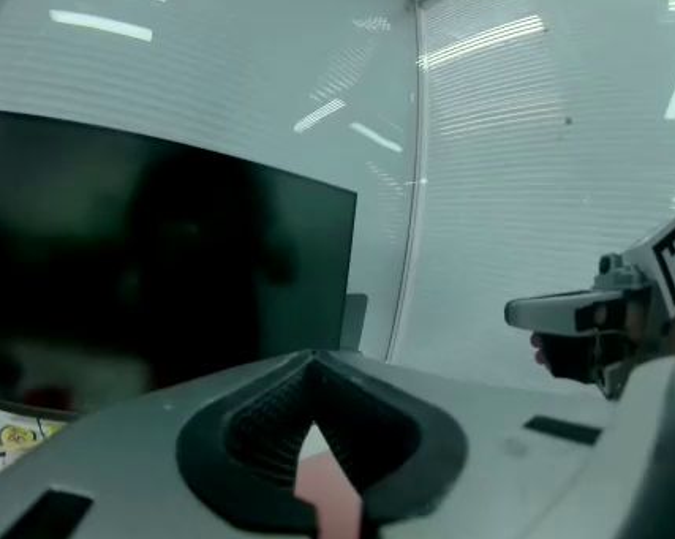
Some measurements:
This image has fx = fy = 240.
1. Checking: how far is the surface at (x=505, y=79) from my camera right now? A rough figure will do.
549 mm
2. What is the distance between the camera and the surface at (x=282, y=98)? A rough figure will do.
441 mm
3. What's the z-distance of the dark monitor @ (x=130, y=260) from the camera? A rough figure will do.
201 mm
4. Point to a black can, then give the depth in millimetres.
I don't see any black can in this image.
